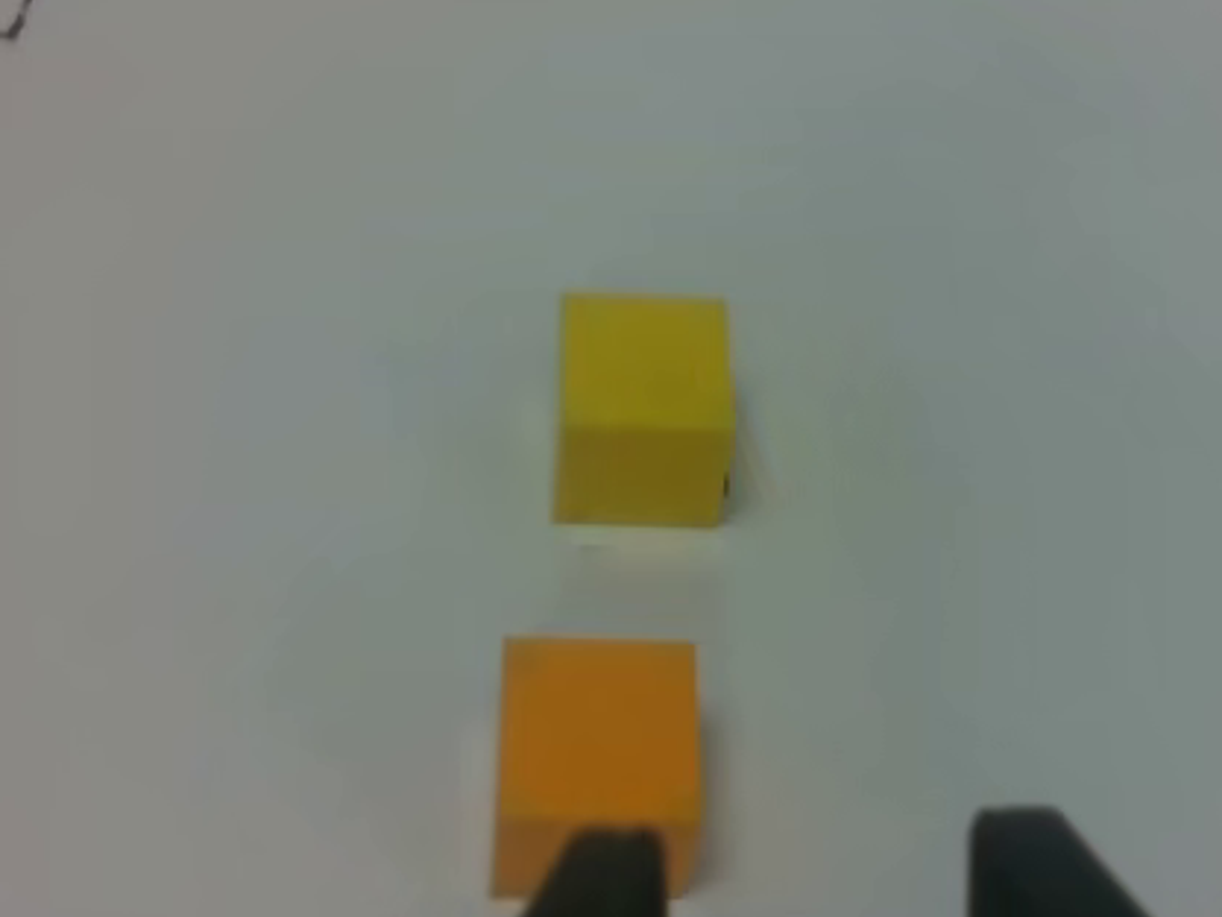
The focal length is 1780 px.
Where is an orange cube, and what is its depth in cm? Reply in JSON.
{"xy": [602, 748], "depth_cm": 35.4}
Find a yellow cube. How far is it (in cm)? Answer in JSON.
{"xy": [649, 391], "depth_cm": 40.7}
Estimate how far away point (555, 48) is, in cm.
53.7
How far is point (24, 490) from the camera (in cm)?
41.0
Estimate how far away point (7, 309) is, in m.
0.441
